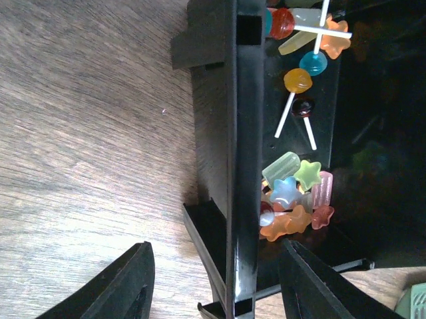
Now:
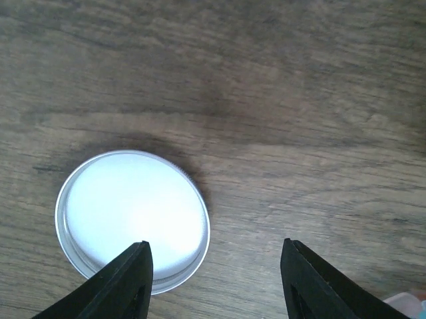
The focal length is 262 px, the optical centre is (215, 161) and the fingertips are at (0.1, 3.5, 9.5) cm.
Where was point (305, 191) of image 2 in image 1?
out of view
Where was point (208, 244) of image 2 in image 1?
out of view
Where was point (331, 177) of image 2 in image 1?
[28, 219]
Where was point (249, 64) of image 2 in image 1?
out of view
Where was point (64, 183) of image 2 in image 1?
out of view
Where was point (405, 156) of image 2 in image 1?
[111, 205]
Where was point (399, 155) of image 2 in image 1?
[105, 204]
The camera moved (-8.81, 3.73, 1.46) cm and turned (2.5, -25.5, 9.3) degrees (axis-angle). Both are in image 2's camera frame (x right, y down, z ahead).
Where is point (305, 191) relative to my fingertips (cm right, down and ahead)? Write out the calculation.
Match in image 1: out of view, so can't triangulate
Estimated depth ≈ 14.6 cm
Right of the camera = (x − centre x) × depth ÷ focal length = (305 − 215) × 14.6 ÷ 262 = 5.0 cm
Down from the camera = (y − centre y) × depth ÷ focal length = (191 − 161) × 14.6 ÷ 262 = 1.7 cm
Offset = (right, down, depth) − fingertips = (5.0, 1.7, 14.6) − (0.1, 3.5, 9.5) = (4.9, -1.8, 5.1) cm
Between the fingers? no
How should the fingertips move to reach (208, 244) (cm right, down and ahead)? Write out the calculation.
Match in image 1: out of view, so can't triangulate
Estimated depth ≈ 14.6 cm
Right of the camera = (x − centre x) × depth ÷ focal length = (208 − 215) × 14.6 ÷ 262 = -0.4 cm
Down from the camera = (y − centre y) × depth ÷ focal length = (244 − 161) × 14.6 ÷ 262 = 4.6 cm
Offset = (right, down, depth) − fingertips = (-0.4, 4.6, 14.6) − (0.1, 3.5, 9.5) = (-0.5, 1.1, 5.1) cm
Between the fingers? no
